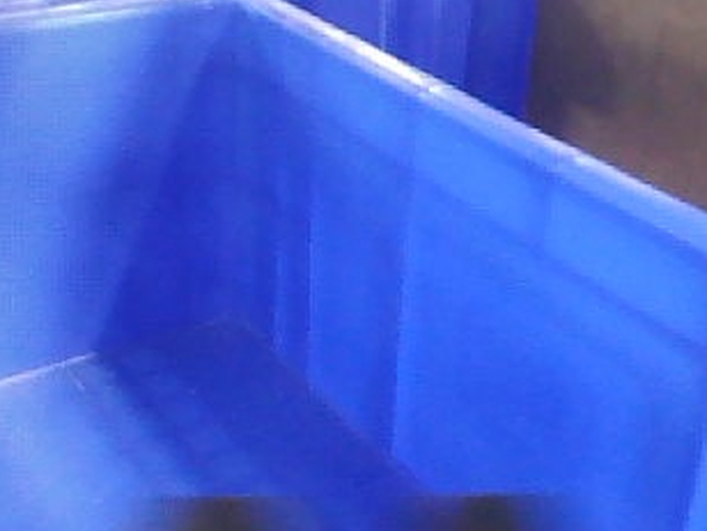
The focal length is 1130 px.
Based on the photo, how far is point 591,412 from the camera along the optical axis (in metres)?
0.339

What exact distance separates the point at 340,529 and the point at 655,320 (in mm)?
159

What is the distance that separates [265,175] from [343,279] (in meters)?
0.062

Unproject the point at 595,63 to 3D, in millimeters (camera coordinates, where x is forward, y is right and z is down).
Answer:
(561, 120, -100)

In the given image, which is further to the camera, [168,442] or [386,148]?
[168,442]

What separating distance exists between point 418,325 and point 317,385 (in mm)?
89

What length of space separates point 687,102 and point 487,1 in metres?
0.128

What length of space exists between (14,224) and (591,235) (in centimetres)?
23.7

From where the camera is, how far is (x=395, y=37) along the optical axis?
1.990 ft

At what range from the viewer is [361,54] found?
407 millimetres

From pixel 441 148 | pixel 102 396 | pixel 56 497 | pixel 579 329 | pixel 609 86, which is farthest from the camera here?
pixel 609 86

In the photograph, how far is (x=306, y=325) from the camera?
47.5 centimetres

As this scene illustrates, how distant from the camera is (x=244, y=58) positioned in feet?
1.507

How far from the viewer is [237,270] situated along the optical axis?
507 mm

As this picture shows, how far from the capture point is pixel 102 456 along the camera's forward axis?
17.40 inches

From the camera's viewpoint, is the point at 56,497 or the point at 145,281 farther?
the point at 145,281

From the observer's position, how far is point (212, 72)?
1.529 feet

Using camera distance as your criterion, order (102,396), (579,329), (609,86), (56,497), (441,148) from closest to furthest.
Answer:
(579,329), (441,148), (56,497), (102,396), (609,86)

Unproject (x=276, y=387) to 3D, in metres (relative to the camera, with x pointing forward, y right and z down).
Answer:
(0.483, -0.033, 0.052)

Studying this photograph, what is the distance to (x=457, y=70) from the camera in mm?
605

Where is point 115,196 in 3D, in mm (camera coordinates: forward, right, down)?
(467, -98, -28)

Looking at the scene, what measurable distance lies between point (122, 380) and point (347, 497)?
0.380ft

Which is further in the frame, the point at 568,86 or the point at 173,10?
the point at 568,86
